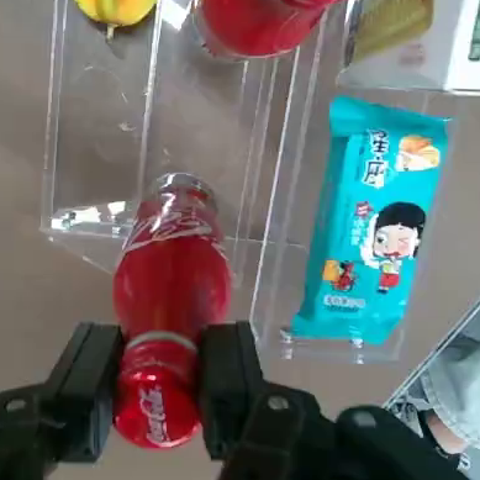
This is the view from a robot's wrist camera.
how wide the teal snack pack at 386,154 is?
Somewhere near 5.0 cm.

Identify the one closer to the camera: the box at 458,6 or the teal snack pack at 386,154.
The box is closest.

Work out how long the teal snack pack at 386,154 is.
Estimated 11.8 cm.

